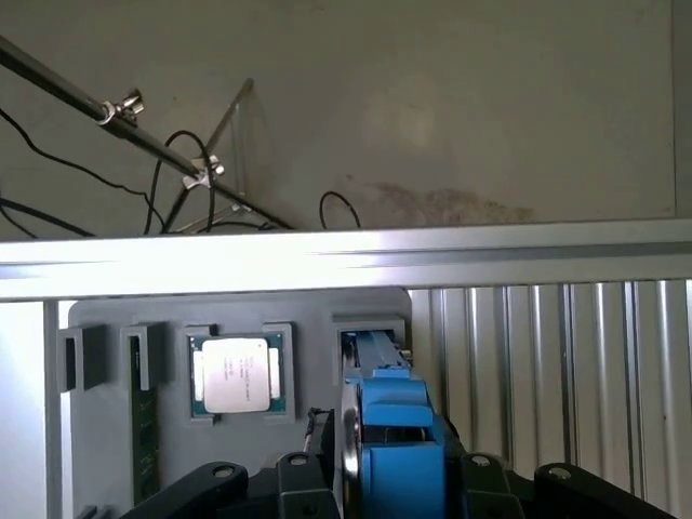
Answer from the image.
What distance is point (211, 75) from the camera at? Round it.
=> approximately 43 inches
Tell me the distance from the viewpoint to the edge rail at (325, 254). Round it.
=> approximately 10 inches
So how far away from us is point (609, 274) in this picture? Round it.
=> approximately 10 inches
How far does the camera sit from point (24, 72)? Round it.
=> approximately 13 inches
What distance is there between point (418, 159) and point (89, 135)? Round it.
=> approximately 34 inches
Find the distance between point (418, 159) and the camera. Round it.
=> approximately 43 inches
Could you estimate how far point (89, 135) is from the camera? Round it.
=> approximately 44 inches
